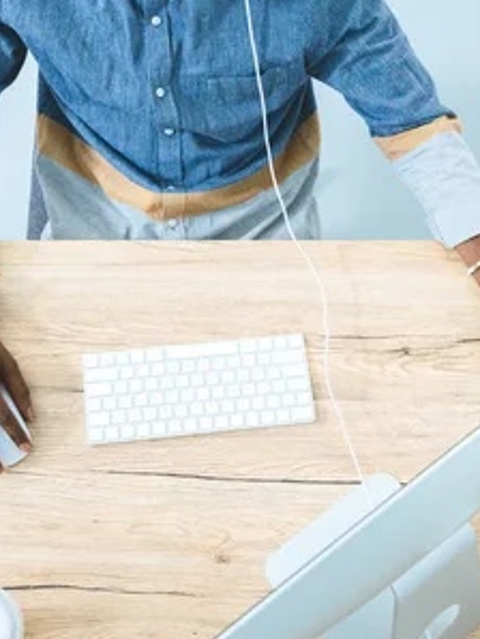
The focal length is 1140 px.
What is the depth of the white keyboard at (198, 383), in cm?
117.4
